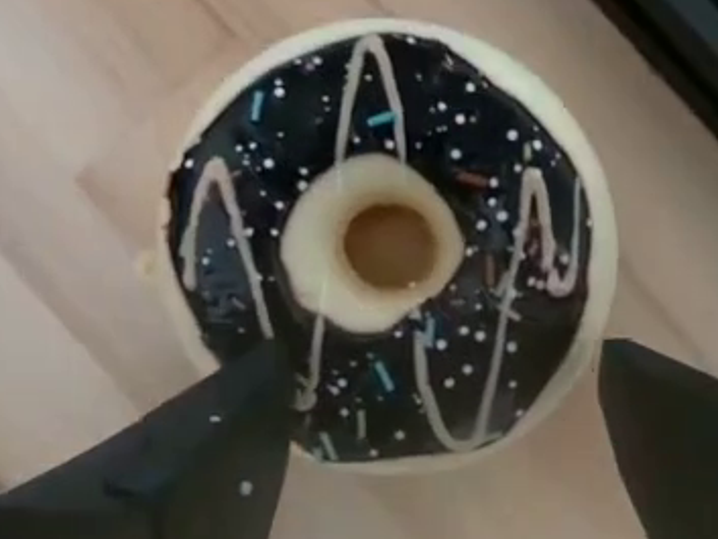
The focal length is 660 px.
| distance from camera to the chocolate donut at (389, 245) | 11.4 cm |
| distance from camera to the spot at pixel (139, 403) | 13.9 cm |
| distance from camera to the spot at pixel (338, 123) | 10.7 cm |
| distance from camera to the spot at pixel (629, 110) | 13.4 cm |
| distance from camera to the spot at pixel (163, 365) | 13.9 cm |
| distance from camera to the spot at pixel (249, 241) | 10.9 cm |
